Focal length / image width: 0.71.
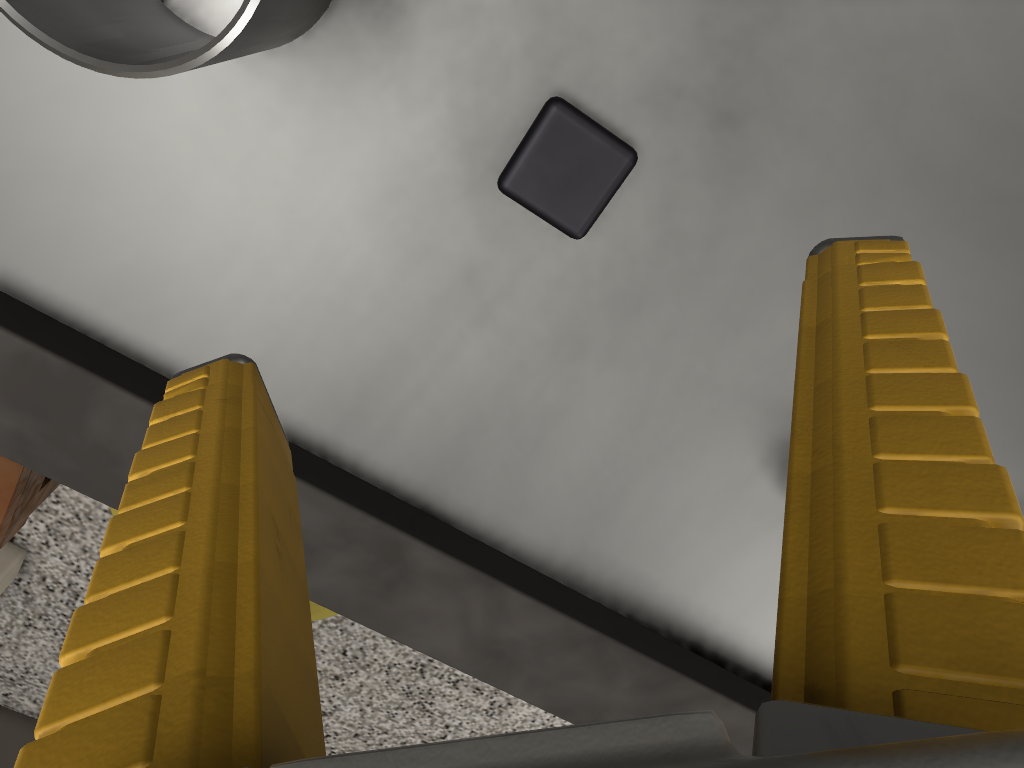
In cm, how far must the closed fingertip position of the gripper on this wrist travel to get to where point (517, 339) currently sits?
18.0

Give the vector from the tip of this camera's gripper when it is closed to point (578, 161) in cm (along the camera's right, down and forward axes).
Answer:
(2.3, -8.4, 13.0)

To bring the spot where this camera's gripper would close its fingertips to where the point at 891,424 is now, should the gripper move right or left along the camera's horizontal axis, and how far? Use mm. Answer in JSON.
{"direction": "right", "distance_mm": 43}

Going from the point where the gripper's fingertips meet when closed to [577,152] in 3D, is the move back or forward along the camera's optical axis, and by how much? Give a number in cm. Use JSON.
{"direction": "forward", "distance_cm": 12.9}

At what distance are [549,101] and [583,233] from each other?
0.181ft

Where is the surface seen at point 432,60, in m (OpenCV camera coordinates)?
(-0.032, -0.129, 0.292)

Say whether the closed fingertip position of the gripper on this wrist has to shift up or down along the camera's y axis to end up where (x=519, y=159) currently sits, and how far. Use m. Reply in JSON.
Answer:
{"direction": "up", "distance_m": 0.085}

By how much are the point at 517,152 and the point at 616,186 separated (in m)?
0.043

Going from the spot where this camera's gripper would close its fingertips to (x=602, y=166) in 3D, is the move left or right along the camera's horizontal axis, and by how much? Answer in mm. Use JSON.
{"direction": "right", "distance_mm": 33}

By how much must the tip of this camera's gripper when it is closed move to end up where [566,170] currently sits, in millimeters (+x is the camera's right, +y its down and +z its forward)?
(18, -81, 132)

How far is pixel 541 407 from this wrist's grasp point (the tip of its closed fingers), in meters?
0.197

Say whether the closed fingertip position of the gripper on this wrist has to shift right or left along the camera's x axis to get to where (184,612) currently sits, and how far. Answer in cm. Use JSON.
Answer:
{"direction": "left", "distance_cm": 4.3}

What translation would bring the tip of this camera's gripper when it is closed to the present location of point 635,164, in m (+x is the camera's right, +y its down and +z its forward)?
(0.047, -0.083, 0.133)

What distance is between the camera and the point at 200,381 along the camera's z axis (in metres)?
0.153

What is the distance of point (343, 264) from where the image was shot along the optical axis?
0.332m

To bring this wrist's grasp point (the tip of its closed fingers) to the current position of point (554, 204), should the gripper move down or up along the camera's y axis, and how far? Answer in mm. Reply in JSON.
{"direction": "up", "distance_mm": 68}

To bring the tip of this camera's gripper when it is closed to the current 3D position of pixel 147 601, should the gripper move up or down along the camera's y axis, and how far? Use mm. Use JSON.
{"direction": "down", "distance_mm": 34}

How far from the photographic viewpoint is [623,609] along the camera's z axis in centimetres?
42.5

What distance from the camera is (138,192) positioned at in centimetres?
31.9

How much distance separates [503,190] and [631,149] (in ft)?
0.180
